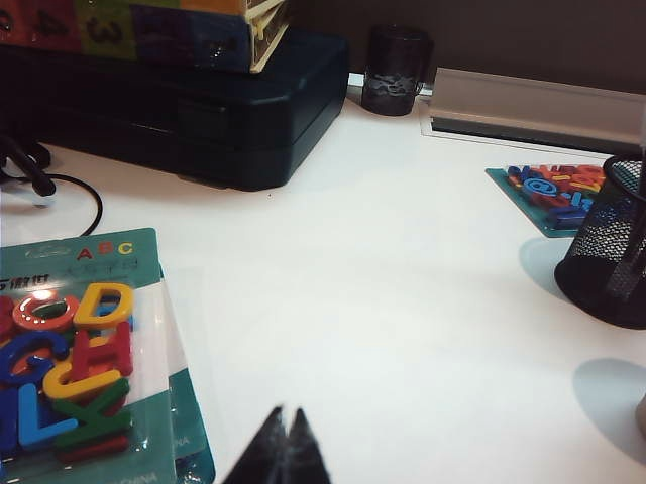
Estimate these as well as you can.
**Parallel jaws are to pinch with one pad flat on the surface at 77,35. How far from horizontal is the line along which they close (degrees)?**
6°

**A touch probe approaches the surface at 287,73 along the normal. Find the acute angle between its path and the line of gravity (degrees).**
1°

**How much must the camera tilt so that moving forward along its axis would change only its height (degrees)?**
53°

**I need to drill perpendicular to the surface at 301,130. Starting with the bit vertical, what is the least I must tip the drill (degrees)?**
89°

